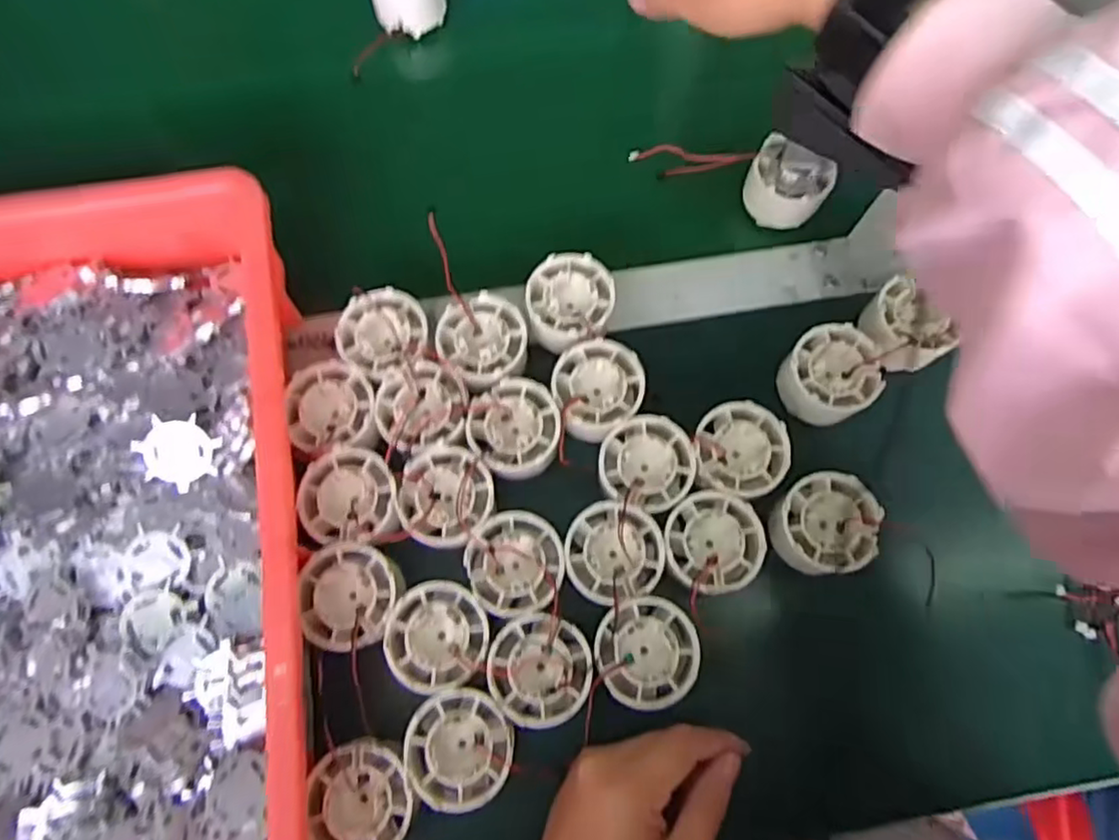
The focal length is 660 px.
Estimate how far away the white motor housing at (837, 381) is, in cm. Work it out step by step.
Edge pixels: (775, 381), (885, 381)
Real size: about 6.5 cm
Size in pixels = 885 - 775 = 110 px
Depth = focal length * real size / size in pixels = 660 * 6.5 / 110 = 39.0 cm
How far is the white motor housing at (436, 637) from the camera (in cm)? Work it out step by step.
Edge pixels: (435, 580), (435, 693)
Real size: about 5.9 cm
Size in pixels = 693 - 580 = 113 px
Depth = focal length * real size / size in pixels = 660 * 5.9 / 113 = 34.5 cm
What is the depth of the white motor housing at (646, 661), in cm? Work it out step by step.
Edge pixels: (646, 596), (646, 712)
Real size: about 6.0 cm
Size in pixels = 712 - 596 = 116 px
Depth = focal length * real size / size in pixels = 660 * 6.0 / 116 = 34.1 cm
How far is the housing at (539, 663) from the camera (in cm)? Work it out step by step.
Edge pixels: (539, 611), (539, 730)
Real size: about 6.0 cm
Size in pixels = 730 - 611 = 119 px
Depth = focal length * real size / size in pixels = 660 * 6.0 / 119 = 33.3 cm
